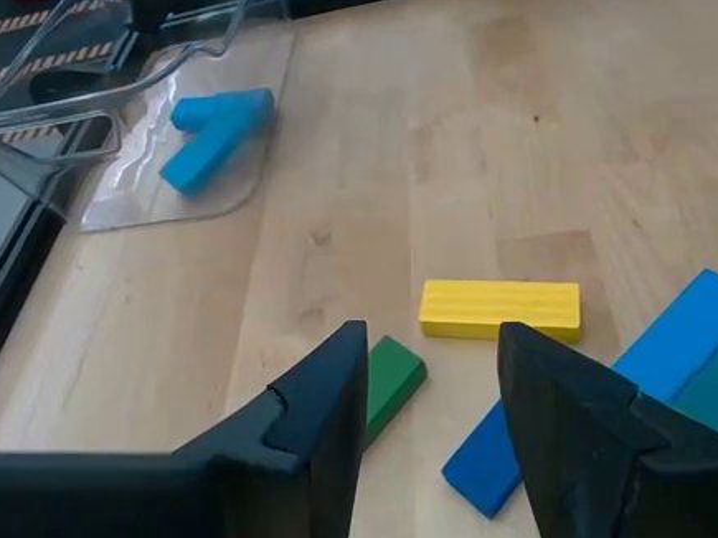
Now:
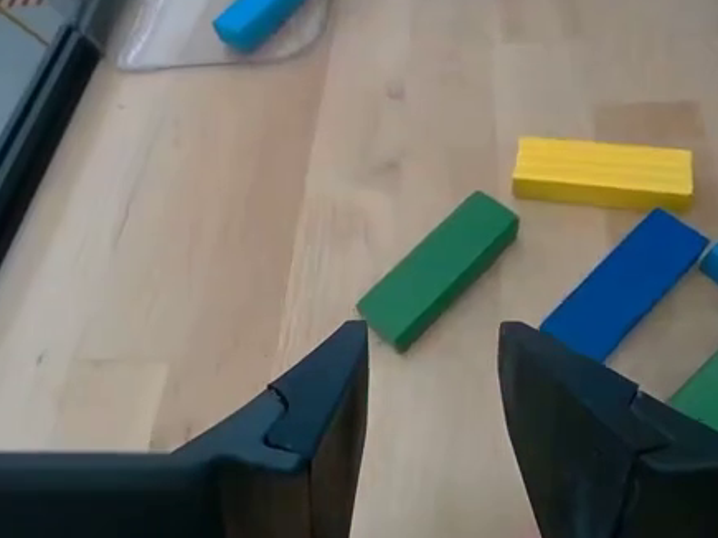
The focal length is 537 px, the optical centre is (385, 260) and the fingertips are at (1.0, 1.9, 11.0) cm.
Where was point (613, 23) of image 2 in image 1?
[514, 160]
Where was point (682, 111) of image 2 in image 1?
[576, 241]
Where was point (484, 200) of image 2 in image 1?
[392, 345]
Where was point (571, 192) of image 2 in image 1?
[473, 331]
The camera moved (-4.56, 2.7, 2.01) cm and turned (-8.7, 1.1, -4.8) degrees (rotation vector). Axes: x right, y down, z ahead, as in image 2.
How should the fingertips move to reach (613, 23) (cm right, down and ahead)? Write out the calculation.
Same point in image 1: (514, 160)
Lens distortion: small
With the camera's turn undone = (514, 160) rotated by (8.7, -1.1, 4.8) degrees = (520, 85)
Disparity in x = 520 - 613 = -93 px
Pixels from centre = 520 - 385 = 135 px
Depth = (focal length · move right - pixels from centre · move ahead) / disparity = (537 · (-4.56) - 135 · 2.01) / (-93) = (-2448.72 - 271.35) / (-93) = -2720.07 / (-93) = 29.2 cm
Right of the camera ≈ 12.5 cm
Down from the camera ≈ -13.0 cm
From the fingertips = (right, down, depth) - fingertips = (12.5, -13.0, 29.2) - (1.0, 1.9, 11.0) = (11.5, -14.9, 18.2) cm
Between the fingers? no
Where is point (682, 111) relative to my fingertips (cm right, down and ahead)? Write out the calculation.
Same point in image 1: (576, 241)
Lens distortion: small
With the camera's turn undone = (576, 241) rotated by (8.7, -1.1, 4.8) degrees = (572, 175)
Disparity in x = 572 - 682 = -110 px
Pixels from centre = 572 - 385 = 187 px
Depth = (focal length · move right - pixels from centre · move ahead) / disparity = (537 · (-4.56) - 187 · 2.01) / (-110) = (-2448.72 - 375.87) / (-110) = -2824.59 / (-110) = 25.7 cm
Right of the camera ≈ 14.4 cm
Down from the camera ≈ -7.2 cm
From the fingertips = (right, down, depth) - fingertips = (14.4, -7.2, 25.7) - (1.0, 1.9, 11.0) = (13.4, -9.1, 14.7) cm
Between the fingers? no
